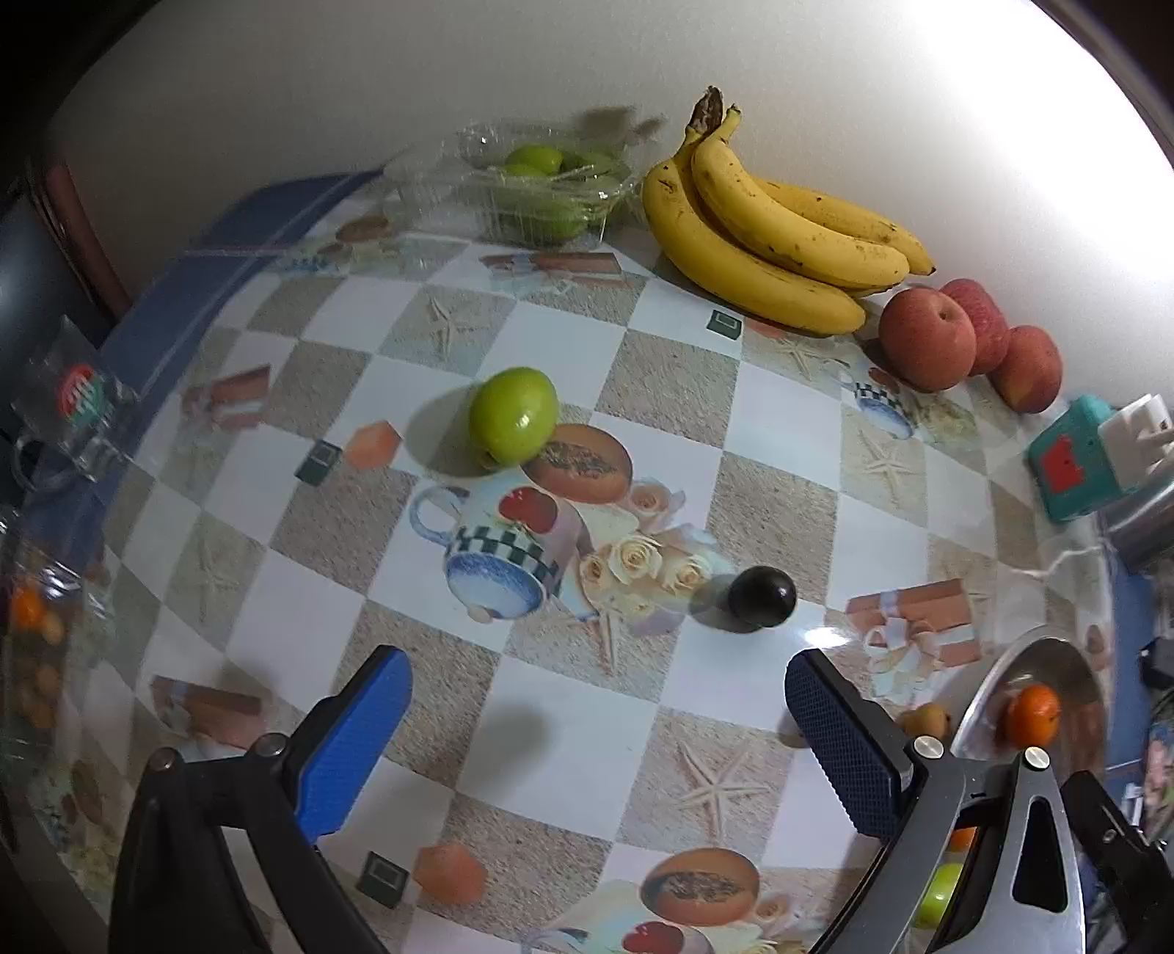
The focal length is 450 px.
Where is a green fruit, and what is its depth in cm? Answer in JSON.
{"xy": [515, 405], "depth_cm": 18.1}
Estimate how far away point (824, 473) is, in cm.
21.5
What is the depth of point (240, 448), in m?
0.203
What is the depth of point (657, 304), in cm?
25.3
